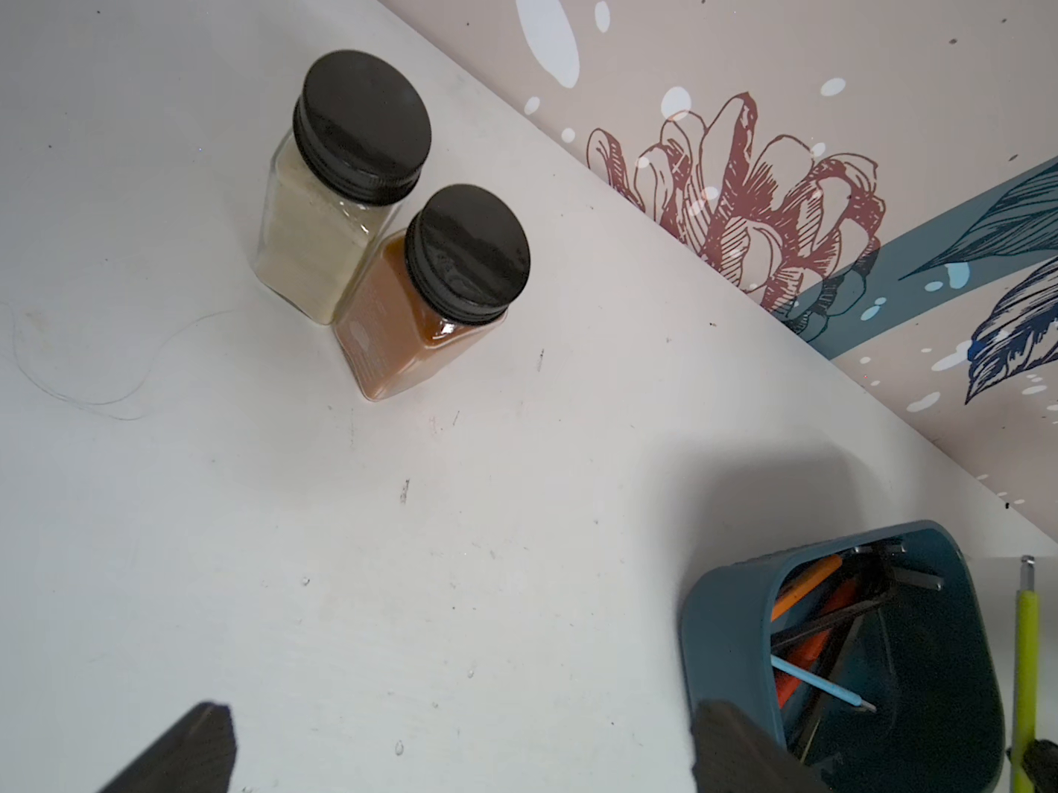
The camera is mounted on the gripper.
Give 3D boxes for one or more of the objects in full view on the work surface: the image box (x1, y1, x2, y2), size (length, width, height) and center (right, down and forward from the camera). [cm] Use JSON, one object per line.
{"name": "spice jar with black lid", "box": [254, 50, 431, 325], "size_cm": [4.4, 4.1, 10.5], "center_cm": [-8.1, -6.6, 20.1]}
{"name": "spice jar with black lid", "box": [335, 184, 530, 401], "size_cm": [4.4, 4.3, 10.6], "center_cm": [-4.8, -2.8, 21.1]}

